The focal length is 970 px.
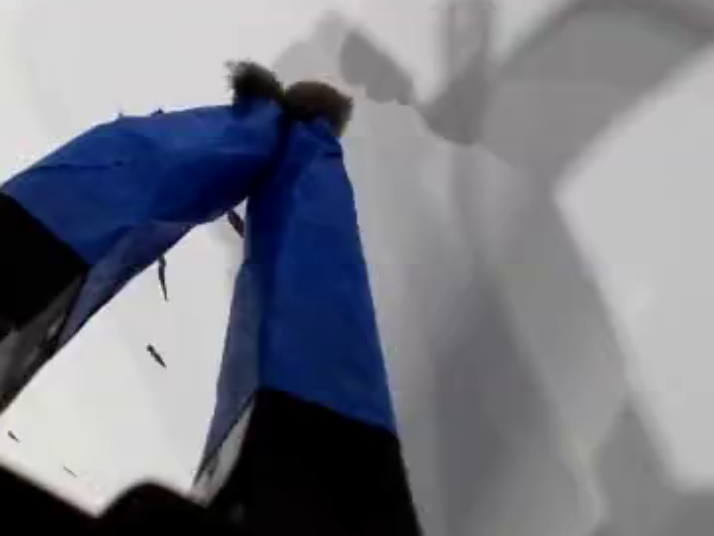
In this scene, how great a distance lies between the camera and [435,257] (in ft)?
0.595

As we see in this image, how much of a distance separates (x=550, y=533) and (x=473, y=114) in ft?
0.246

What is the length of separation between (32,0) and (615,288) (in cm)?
14.6

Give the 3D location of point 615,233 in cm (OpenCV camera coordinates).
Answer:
(4.2, -0.6, 16.4)

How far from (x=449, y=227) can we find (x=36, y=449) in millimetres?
132

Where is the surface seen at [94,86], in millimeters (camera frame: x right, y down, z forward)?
(-60, -41, 216)

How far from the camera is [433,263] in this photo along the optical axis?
0.181 meters

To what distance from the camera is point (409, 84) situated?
177 mm

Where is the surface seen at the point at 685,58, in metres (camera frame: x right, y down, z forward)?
(0.050, -0.032, 0.154)

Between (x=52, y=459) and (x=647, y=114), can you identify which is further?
(x=52, y=459)

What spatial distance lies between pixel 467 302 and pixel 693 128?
0.049 m

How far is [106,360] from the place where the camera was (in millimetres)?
229

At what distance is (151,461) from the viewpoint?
228 mm

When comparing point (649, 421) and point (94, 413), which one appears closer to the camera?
point (649, 421)

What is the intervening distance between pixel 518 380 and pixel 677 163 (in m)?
0.047

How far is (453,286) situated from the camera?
0.593ft

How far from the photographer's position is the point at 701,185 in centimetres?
15.7

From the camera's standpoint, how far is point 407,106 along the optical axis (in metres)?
0.178

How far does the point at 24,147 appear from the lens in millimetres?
230

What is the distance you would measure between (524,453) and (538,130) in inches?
2.27

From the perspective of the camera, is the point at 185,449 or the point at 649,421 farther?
the point at 185,449
